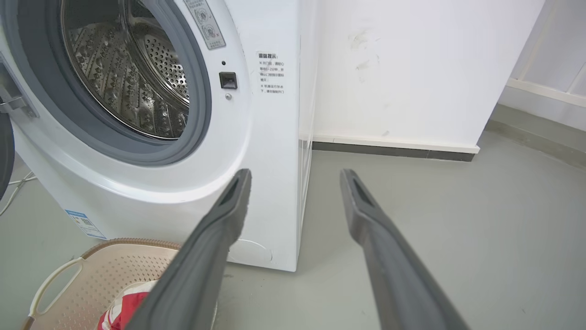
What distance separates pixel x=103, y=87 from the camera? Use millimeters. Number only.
574

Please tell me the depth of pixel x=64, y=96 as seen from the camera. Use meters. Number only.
0.406

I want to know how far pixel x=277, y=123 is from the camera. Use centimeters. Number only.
31.3

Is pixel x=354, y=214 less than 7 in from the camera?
Yes.

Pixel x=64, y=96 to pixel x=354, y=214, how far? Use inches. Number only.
22.4

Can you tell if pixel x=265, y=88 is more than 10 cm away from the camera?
Yes.

